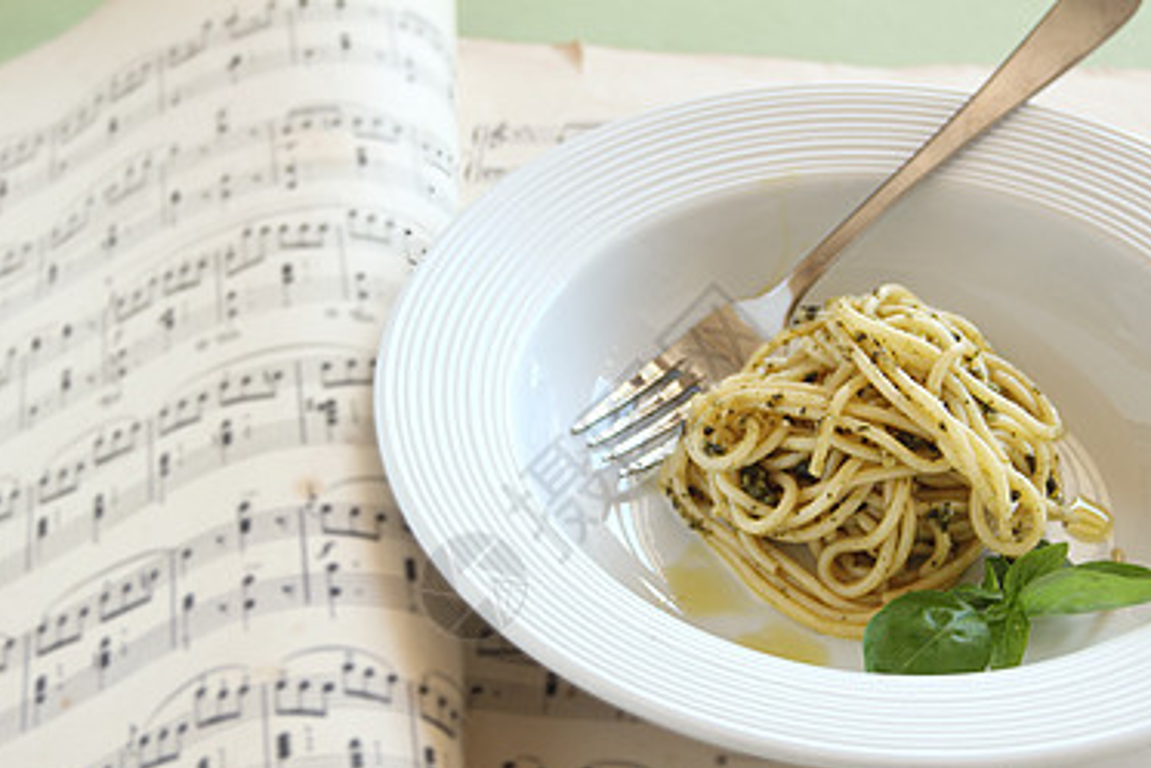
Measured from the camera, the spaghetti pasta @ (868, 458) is 59 cm away.
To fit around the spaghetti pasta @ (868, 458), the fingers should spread 10 cm.
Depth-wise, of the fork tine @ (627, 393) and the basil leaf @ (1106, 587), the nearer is the basil leaf.
